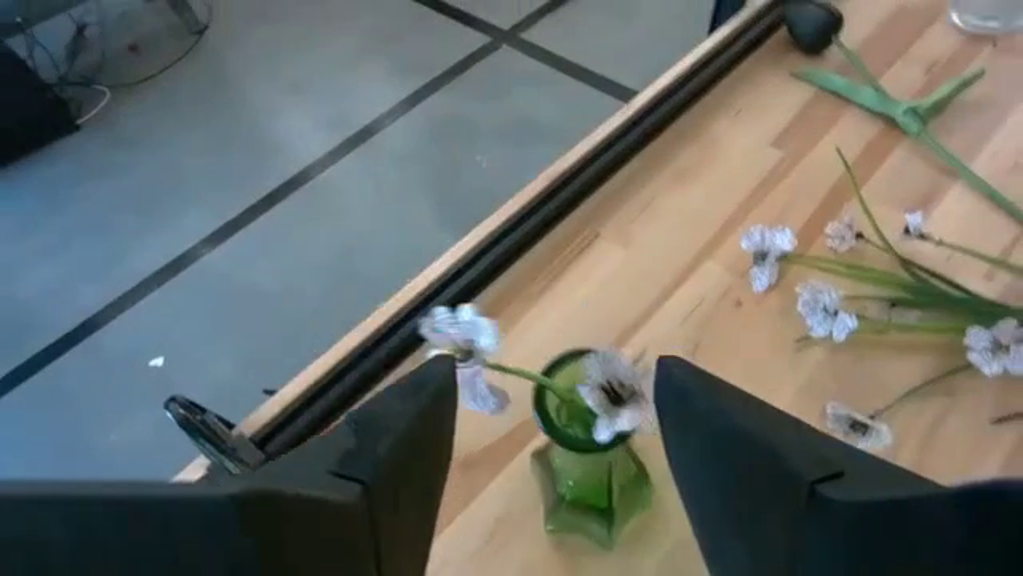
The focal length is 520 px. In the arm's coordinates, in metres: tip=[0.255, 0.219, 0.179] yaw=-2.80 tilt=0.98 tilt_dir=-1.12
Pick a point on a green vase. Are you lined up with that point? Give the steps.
Green vase: at (592, 472)
Where the gripper would land if lowered vertically: (597, 544)
Gap right in the image ~ 0.002 m
Gap up in the image ~ 0.014 m
Image right, in the arm's axes = (cos(yaw), sin(yaw)) = (cos(-2.80), sin(-2.80)) = (-0.942, -0.335)
Image up, in the arm's axes = (-sin(yaw), cos(yaw)) = (0.335, -0.942)
Move = gap right * image right + gap up * image up = 0.002 * (-0.942, -0.335) + 0.014 * (0.335, -0.942) = (0.003, -0.014) m
New position = tip + move = (0.255, 0.219) + (0.003, -0.014) = (0.258, 0.205) m
Distance to move = sqrt(0.003**2 + (-0.014)**2) = 0.014 m
Lined up (within 0.02 m)? 0.014 < 0.02, so yes
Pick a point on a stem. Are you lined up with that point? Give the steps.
Stem: at (875, 415)
Where the gripper would land if lowered vertically: (597, 544)
Gap right in the image ~ 0.154 m
Gap up in the image ~ 0.060 m
Image right, in the arm's axes = (cos(yaw), sin(yaw)) = (cos(-2.80), sin(-2.80)) = (-0.942, -0.335)
Image up, in the arm's axes = (-sin(yaw), cos(yaw)) = (0.335, -0.942)
Move = gap right * image right + gap up * image up = 0.154 * (-0.942, -0.335) + 0.060 * (0.335, -0.942) = (-0.125, -0.108) m
New position = tip + move = (0.255, 0.219) + (-0.125, -0.108) = (0.130, 0.111) m
Distance to move = sqrt((-0.125)**2 + (-0.108)**2) = 0.165 m
Lined up (within 0.02 m)? 0.165 >= 0.02, so no
